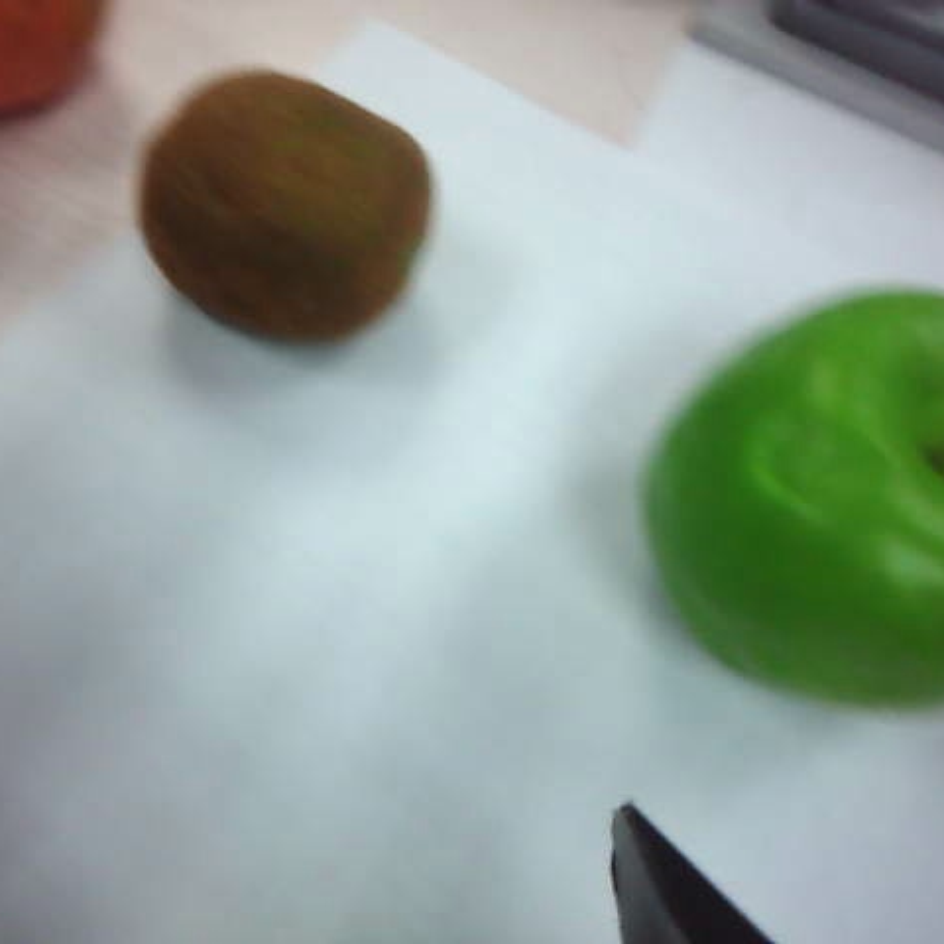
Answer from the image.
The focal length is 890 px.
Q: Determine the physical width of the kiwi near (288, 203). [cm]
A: 6.6
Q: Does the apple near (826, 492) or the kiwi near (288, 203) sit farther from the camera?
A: kiwi
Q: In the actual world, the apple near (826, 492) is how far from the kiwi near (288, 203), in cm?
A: 11.8
